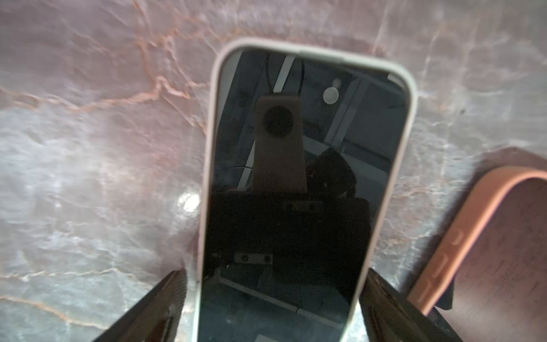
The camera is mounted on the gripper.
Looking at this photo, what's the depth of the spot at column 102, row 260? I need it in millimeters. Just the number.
98
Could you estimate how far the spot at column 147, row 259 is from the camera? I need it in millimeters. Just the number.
97
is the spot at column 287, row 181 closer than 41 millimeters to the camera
no
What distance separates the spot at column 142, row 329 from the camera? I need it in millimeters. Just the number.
66
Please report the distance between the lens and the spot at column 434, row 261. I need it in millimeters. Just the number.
91
